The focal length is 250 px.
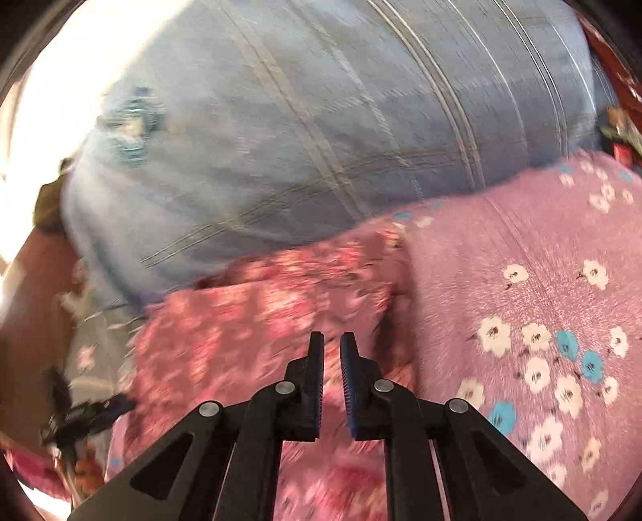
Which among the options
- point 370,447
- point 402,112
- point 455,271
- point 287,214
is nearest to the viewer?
point 370,447

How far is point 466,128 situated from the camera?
0.22 meters

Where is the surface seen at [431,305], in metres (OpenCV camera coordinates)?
(0.077, 0.023, 0.164)

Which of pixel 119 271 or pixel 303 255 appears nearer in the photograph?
pixel 303 255

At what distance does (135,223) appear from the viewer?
1.131 feet

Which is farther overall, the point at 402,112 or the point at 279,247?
the point at 279,247

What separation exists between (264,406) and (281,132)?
286mm

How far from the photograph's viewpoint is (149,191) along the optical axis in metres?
0.31

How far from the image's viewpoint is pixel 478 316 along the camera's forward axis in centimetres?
14.0

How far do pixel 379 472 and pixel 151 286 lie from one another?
1.705ft

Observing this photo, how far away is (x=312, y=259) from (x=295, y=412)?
7.96 inches

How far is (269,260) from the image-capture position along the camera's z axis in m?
0.29

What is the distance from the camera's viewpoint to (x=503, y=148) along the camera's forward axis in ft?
0.73

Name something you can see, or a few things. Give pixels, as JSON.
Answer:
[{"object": "garment", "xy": [249, 320]}]

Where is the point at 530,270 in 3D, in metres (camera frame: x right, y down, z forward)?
(0.153, -0.003, 0.136)

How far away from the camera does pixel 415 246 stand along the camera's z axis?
20.6cm

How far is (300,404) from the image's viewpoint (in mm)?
72

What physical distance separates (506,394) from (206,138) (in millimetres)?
384
